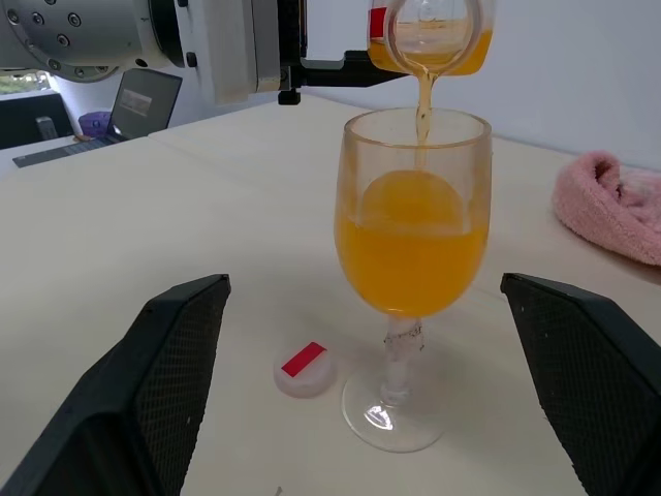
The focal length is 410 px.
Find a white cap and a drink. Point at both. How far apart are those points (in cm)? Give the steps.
White cap: at (304, 371), depth ≈ 25.2 cm
Drink: at (409, 255), depth ≈ 16.3 cm
Offset in the image plane ≈ 8.7 cm
Depth offset = 25.2 − 16.3 = 8.9 cm
Total distance = √(offset in the image plane² + depth offset²) = √(8.7² + 8.9²) = 12.4 cm
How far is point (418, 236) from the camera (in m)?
0.16
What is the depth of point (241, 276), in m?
0.35
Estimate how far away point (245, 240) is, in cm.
40.3
